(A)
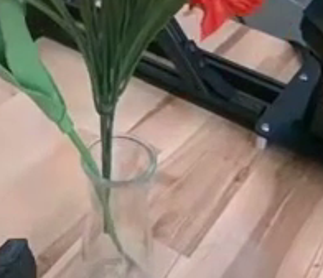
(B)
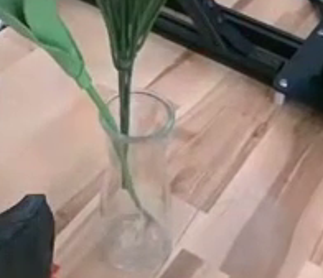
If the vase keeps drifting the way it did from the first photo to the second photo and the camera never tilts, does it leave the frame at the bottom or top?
top
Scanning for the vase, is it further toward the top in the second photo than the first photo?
yes
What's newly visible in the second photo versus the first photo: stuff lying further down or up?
down
